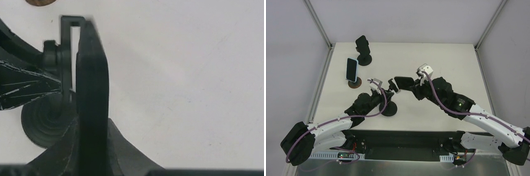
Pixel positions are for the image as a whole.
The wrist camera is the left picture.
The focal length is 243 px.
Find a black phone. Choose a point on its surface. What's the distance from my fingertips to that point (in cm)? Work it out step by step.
Where the fingertips would meet: at (94, 122), depth ~ 14.9 cm
Black phone: at (90, 91), depth ~ 9.8 cm
Forward = object depth - fingertip depth = 9.8 - 14.9 = -5.1 cm
Right of the fingertips ~ -0.1 cm
Down from the fingertips ~ -1.9 cm
Total distance = sqrt(forward**2 + right**2 + down**2) = sqrt((-5.1)**2 + (-0.1)**2 + (-1.9)**2) = 5.4 cm
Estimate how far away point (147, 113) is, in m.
0.419
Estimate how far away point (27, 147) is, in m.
0.419
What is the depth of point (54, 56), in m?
0.244
